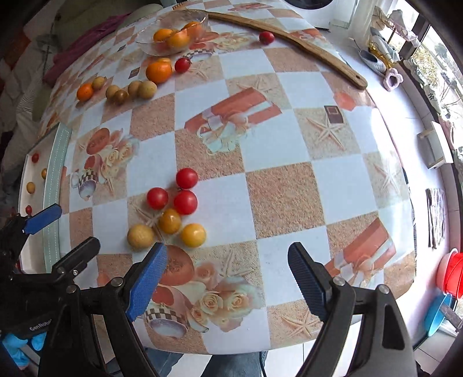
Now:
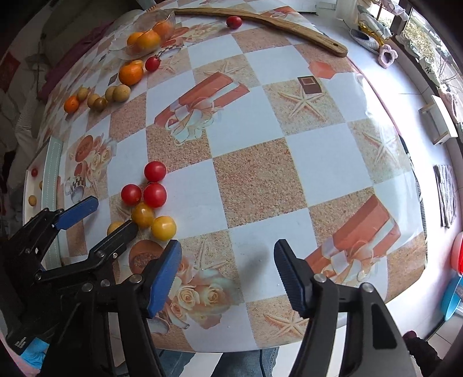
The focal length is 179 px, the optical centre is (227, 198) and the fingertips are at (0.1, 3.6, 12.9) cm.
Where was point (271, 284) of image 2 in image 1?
[290, 289]
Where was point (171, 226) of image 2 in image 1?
[202, 234]
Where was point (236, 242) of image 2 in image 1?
[262, 252]
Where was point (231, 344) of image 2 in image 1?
[248, 345]
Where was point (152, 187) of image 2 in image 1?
[184, 193]
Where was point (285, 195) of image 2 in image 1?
[308, 213]
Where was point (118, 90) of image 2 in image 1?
[145, 86]
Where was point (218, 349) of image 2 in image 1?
[234, 350]
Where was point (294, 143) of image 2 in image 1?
[318, 167]
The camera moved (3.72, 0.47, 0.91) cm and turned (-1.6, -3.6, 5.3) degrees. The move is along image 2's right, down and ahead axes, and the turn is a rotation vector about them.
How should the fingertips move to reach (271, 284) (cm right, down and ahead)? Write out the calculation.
In image 1: (290, 289)
Lens distortion: too large to triangulate
Depth by eye: about 12.5 cm
Right of the camera: about 3.5 cm
Down from the camera: about 6.7 cm
Offset = (right, down, depth) - fingertips = (3.5, 6.7, 12.5) - (0.1, 3.6, 12.9) = (3.4, 3.1, -0.4) cm
Would closing now pinch that exact spot? no
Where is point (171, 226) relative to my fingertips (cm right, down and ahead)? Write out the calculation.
In image 1: (202, 234)
Lens distortion: small
Without the rotation = (202, 234) rotated by (1.6, 3.6, -5.3) degrees = (217, 230)
Parallax in x = 217 - 171 = 46 px
Pixels from centre = 217 - 227 = -10 px
Depth = (focal length * move right - pixels from centre * move ahead) / parallax = (179 * 3.72 - (-10) * 0.91) / 46 = (665.88 - (-9.1)) / 46 = 674.98 / 46 = 14.7 cm
Right of the camera: about -4.8 cm
Down from the camera: about 2.5 cm
Offset = (right, down, depth) - fingertips = (-4.8, 2.5, 14.7) - (0.1, 3.6, 12.9) = (-4.9, -1.1, 1.8) cm
Would closing now pinch that exact spot? no
